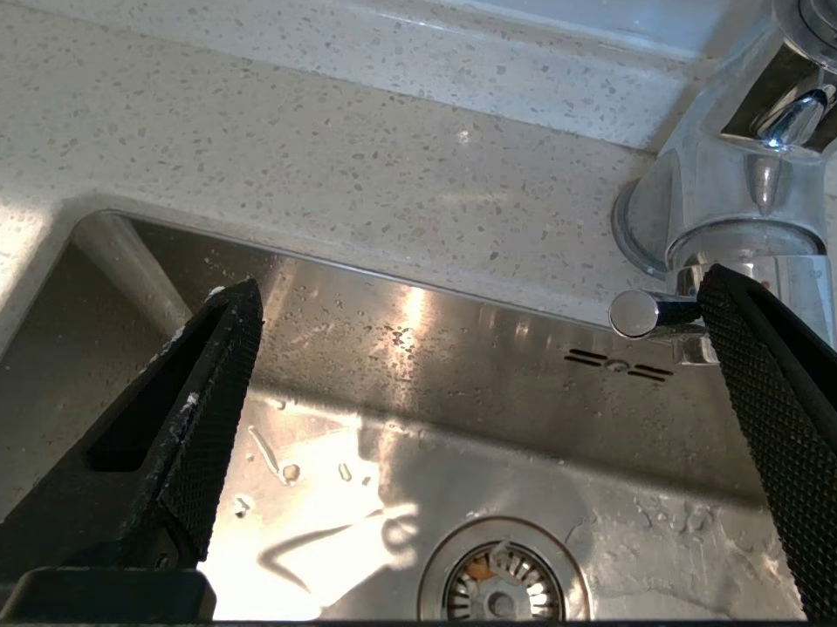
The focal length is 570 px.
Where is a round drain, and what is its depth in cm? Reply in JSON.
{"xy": [502, 575], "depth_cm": 37.7}
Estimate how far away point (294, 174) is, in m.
0.278
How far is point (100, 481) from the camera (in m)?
0.077
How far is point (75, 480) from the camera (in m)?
0.077
